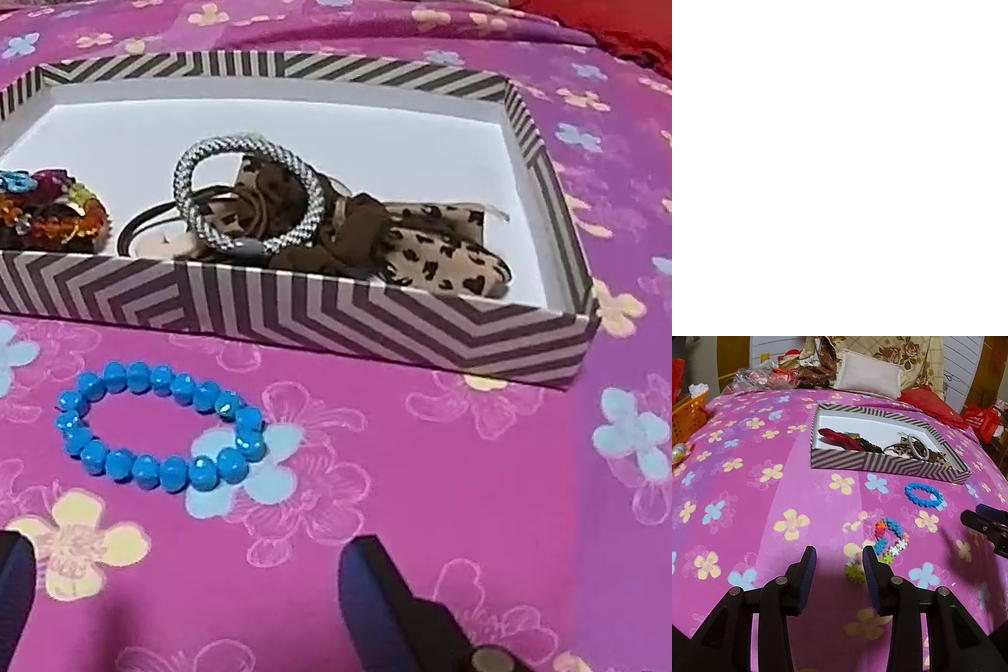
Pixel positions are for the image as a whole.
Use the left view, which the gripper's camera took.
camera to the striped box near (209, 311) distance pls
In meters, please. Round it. Approximately 0.21 meters
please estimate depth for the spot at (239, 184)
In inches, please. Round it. Approximately 10 inches
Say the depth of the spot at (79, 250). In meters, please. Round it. Approximately 0.24 meters
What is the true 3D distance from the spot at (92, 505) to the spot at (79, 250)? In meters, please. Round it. Approximately 0.12 meters
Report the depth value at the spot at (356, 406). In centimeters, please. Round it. Approximately 20 centimeters
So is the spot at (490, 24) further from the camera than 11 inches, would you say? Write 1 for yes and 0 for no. 1
